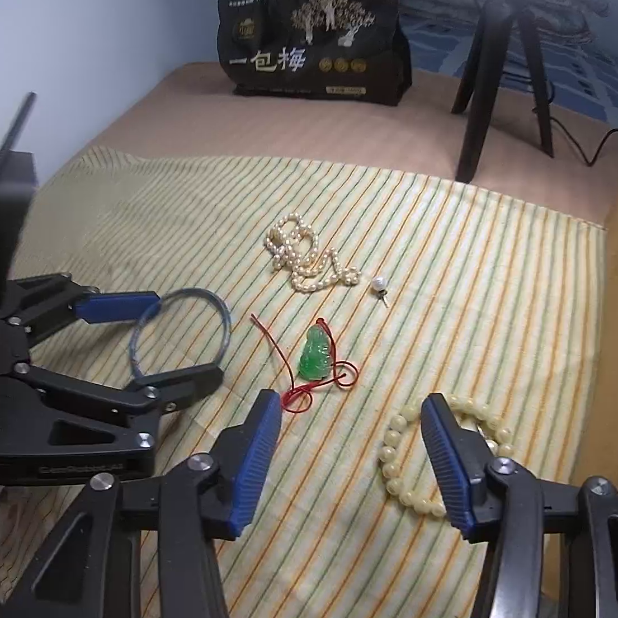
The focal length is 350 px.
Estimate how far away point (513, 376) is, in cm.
15.8
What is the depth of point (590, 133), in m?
0.296
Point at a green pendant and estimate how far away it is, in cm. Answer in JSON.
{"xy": [314, 367], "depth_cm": 17.0}
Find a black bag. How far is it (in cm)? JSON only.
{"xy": [323, 38], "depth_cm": 28.9}
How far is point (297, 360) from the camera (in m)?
0.174
